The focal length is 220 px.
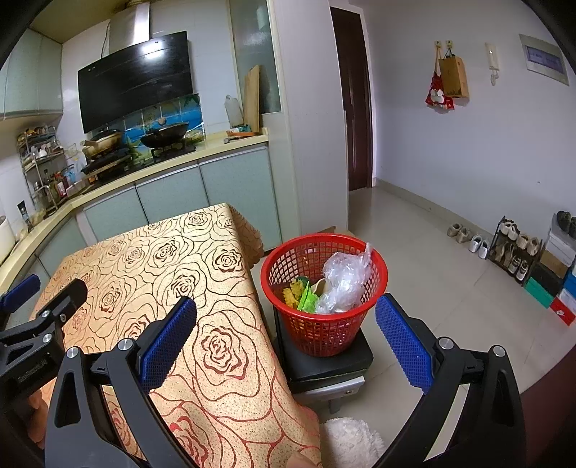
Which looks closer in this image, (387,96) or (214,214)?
(214,214)

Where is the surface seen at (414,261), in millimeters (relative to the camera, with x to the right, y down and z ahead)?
(825, 164, 1255)

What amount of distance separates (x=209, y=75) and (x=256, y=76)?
1.915ft

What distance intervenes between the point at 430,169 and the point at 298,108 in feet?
4.779

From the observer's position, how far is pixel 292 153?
93.0 centimetres

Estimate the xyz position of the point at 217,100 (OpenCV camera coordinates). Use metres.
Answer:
(-0.501, -0.988, 1.340)

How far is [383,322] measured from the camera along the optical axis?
9.9cm

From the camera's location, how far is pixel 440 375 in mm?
47

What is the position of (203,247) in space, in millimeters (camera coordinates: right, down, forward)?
(-170, 23, 433)

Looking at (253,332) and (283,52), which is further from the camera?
(283,52)

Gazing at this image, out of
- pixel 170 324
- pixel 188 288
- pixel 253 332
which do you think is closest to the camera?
pixel 170 324

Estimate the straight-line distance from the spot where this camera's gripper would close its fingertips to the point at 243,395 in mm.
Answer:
148

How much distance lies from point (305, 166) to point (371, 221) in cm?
97.8

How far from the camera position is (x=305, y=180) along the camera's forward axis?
101.9 centimetres

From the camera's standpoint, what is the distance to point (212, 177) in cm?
108.8

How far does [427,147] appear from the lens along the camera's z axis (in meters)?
1.541

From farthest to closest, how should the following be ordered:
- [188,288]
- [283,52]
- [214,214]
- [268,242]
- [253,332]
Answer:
[268,242]
[283,52]
[214,214]
[188,288]
[253,332]

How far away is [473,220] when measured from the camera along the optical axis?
4.376ft

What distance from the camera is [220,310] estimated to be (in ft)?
0.955

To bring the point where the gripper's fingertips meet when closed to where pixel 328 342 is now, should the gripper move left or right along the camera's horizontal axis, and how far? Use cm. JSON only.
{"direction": "right", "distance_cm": 7.0}

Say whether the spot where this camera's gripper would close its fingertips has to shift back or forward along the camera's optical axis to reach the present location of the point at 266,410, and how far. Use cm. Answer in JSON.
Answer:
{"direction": "forward", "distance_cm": 4.0}

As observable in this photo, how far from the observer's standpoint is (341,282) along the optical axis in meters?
0.330

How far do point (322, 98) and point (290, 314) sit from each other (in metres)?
0.934

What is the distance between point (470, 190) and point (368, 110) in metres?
1.276

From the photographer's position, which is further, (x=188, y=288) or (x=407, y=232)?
(x=407, y=232)

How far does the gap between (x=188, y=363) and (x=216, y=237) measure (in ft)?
0.949

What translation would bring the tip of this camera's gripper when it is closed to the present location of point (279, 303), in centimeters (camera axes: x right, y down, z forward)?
(-1.0, 5.6, 16.7)
